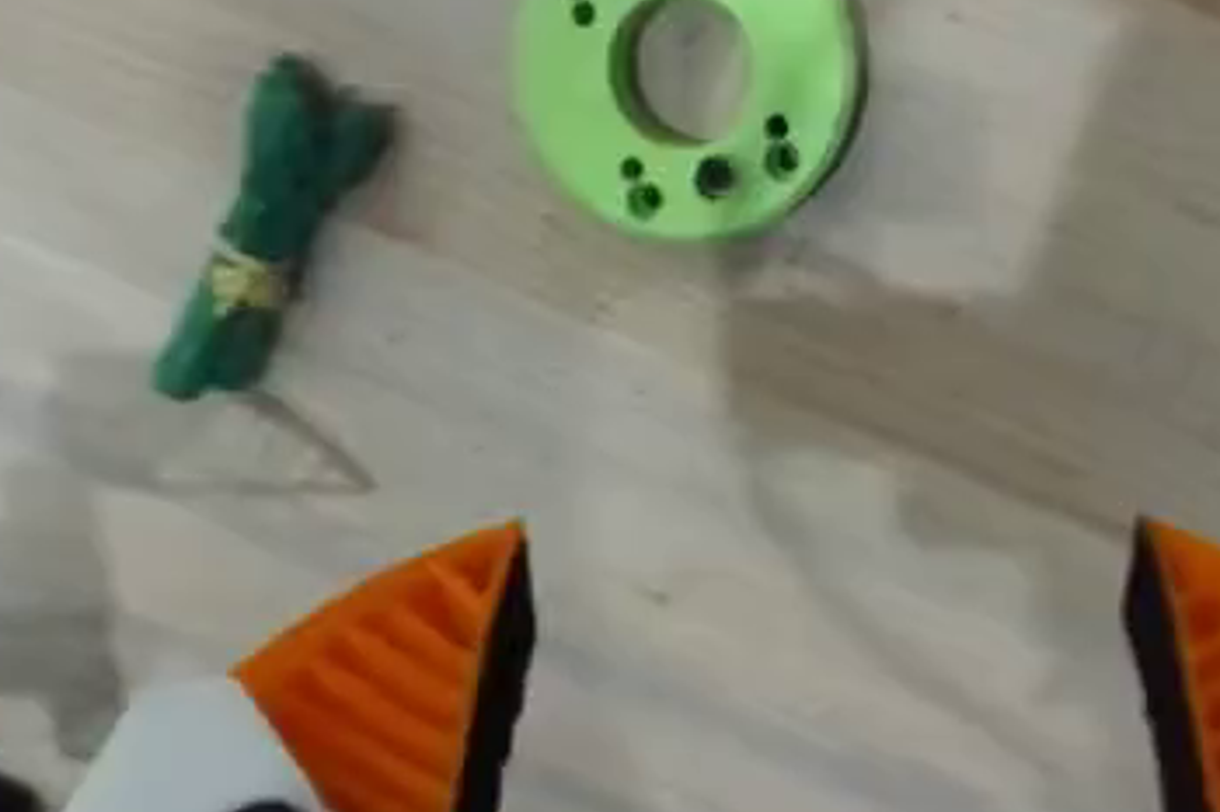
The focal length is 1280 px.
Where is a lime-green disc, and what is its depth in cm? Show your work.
Location: (625, 162)
Endpoints: (517, 64), (862, 64)
Apparent span = 862 - 517 = 345 px
Real span ~ 8.9 cm
Depth = focal length * real span / apparent span = 1280 * 8.9 / 345 = 33.0 cm
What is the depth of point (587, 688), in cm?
41.0
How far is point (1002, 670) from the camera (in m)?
0.388
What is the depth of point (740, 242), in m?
0.356
